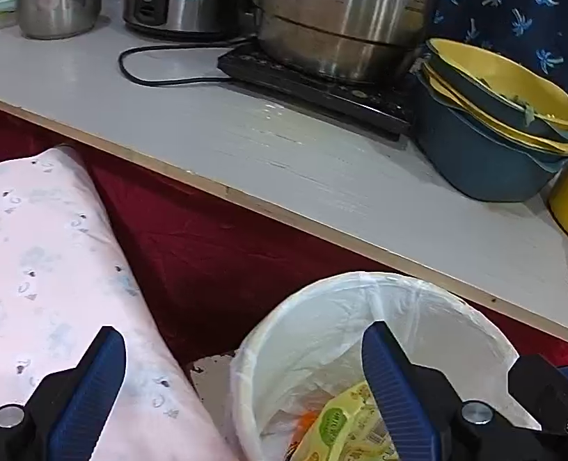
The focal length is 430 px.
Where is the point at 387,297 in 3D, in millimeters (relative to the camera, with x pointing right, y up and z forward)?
(96, -62, 386)

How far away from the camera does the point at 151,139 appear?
1.451 feet

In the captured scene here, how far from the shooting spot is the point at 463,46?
21.00 inches

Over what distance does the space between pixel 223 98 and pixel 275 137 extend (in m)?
0.113

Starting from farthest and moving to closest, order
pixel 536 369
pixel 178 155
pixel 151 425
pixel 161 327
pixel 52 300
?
1. pixel 161 327
2. pixel 178 155
3. pixel 52 300
4. pixel 151 425
5. pixel 536 369

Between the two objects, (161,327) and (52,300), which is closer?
(52,300)

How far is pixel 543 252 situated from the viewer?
44.2 cm

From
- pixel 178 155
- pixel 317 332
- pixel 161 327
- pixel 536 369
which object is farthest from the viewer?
pixel 161 327

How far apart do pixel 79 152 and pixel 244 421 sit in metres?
0.443

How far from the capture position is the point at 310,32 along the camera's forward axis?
1.674 ft

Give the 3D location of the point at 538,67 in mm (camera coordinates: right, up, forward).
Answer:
(466, 284, 634)

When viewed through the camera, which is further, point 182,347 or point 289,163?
point 182,347

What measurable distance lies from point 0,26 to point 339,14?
2.304 ft

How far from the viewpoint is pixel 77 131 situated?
43.7 cm

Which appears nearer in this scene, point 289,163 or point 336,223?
point 336,223

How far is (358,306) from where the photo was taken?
1.278ft

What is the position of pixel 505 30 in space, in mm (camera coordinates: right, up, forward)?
(422, 363, 657)

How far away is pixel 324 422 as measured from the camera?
0.407 meters

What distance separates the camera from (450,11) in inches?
29.97

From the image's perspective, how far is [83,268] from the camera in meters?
0.326

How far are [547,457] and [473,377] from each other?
1.090ft

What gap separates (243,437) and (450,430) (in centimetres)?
19.8

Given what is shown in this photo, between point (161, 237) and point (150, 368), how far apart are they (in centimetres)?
38.3
